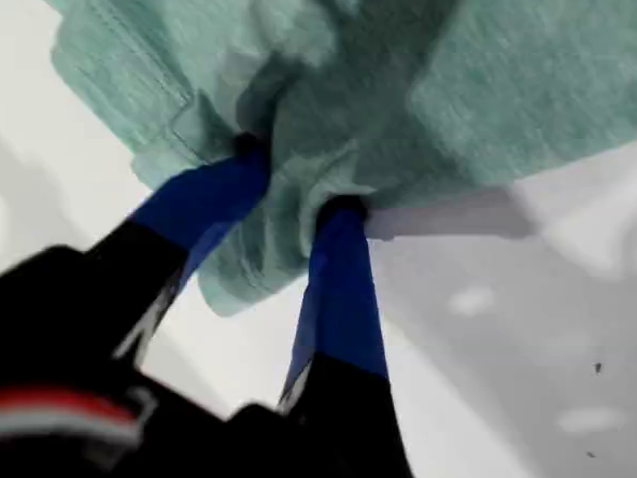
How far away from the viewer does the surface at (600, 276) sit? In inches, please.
4.3

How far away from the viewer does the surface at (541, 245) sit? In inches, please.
4.4

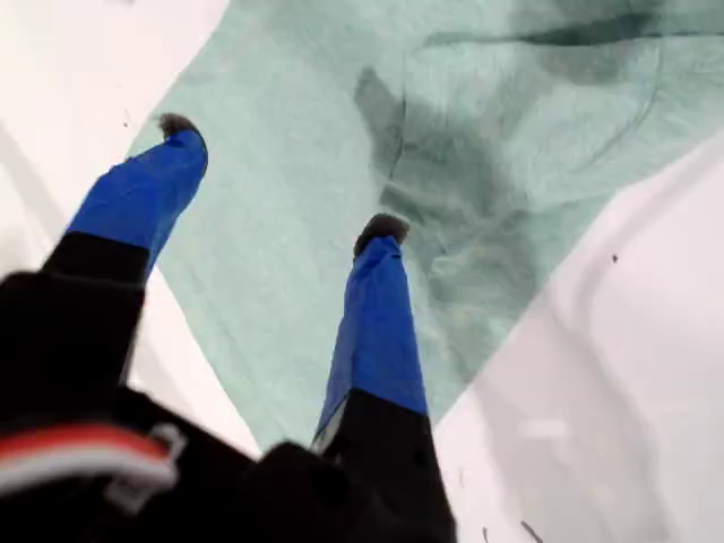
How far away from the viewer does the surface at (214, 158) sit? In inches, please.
12.3

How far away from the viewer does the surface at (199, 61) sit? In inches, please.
11.9

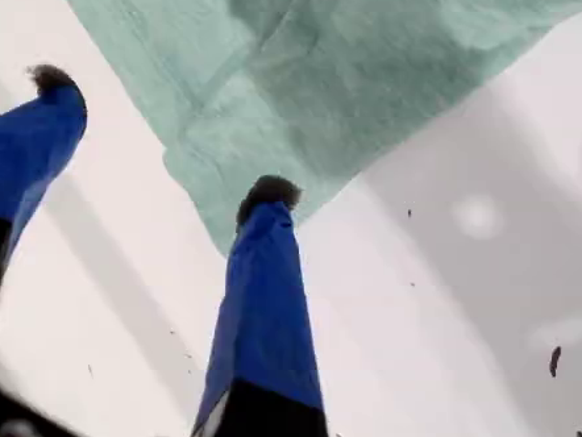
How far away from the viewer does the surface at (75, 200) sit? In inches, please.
11.4

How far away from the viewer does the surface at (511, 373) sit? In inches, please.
8.8

